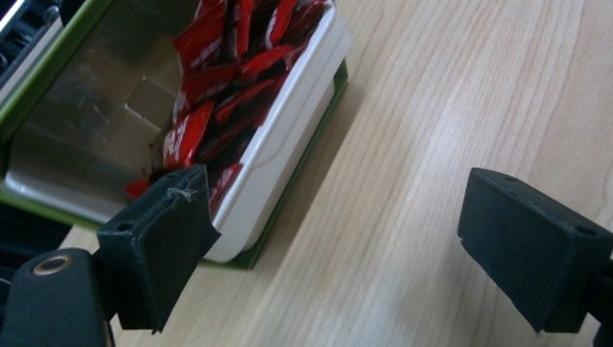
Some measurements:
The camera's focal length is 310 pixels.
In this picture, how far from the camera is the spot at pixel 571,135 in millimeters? 120
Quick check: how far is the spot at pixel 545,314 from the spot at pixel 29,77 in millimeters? 163
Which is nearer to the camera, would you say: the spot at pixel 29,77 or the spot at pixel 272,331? spot at pixel 29,77
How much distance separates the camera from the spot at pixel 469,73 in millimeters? 161
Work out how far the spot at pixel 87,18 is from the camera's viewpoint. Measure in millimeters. 113
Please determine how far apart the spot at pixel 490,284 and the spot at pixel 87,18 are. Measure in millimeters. 176
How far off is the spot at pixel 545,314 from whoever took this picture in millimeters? 67
